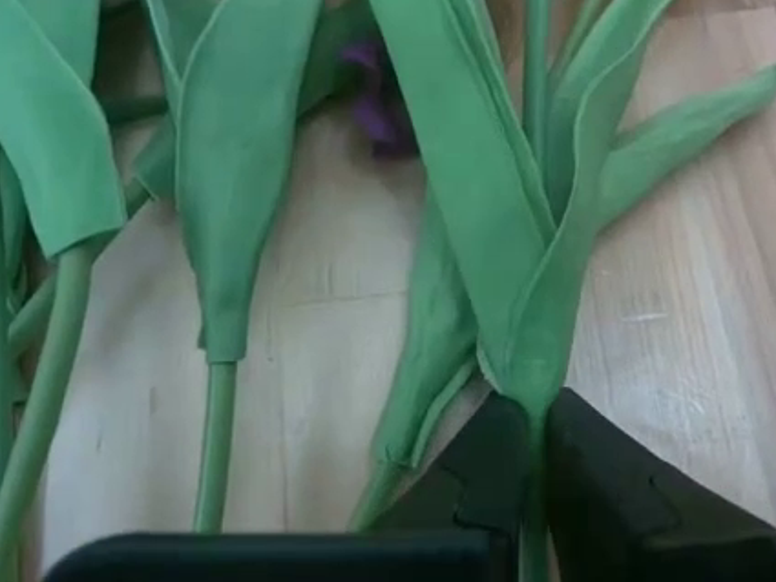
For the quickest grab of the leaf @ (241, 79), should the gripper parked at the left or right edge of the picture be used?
Left
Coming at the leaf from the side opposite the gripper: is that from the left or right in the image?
Left
